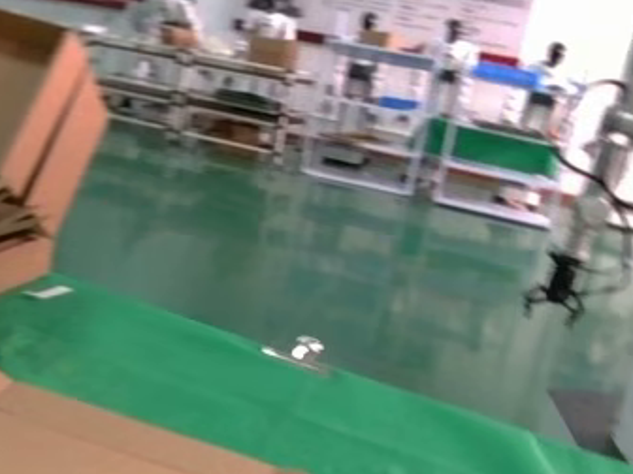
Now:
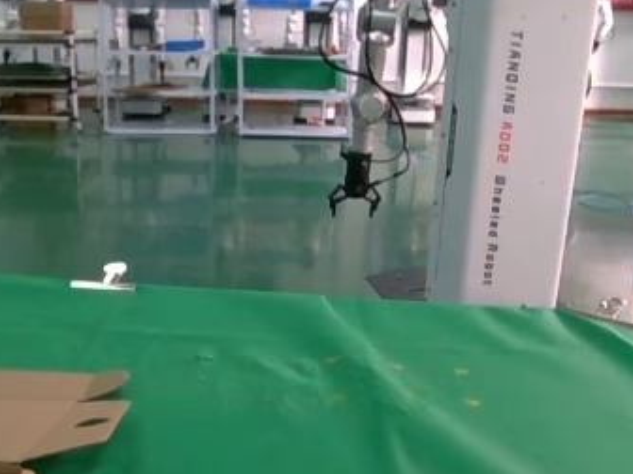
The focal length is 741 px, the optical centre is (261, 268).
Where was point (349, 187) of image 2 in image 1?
[552, 290]
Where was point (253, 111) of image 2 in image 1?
[452, 181]
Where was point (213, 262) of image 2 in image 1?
[377, 323]
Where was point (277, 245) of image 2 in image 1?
[452, 325]
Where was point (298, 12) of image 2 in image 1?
[521, 90]
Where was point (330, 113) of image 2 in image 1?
[533, 199]
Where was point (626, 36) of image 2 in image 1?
out of view
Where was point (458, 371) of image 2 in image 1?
out of view
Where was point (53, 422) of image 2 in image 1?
out of view
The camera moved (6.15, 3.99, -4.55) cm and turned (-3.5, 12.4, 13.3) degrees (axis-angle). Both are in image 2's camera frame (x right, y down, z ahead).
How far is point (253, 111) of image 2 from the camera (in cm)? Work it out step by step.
Match in image 1: (452, 181)
Lens distortion: small
With the camera's turn undone = (452, 181) rotated by (3.5, -12.4, -13.3) degrees = (260, 115)
Parallax in x = 260 − 253 = 7 px, too small to triangulate
Depth ≈ 533.3 cm
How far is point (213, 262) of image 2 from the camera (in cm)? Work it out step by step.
Match in image 1: (377, 323)
Lens distortion: small
With the camera's turn undone = (377, 323) rotated by (3.5, -12.4, -13.3) degrees = (221, 268)
Parallax in x = 221 − 213 = 8 px, too small to triangulate
Depth ≈ 301.5 cm
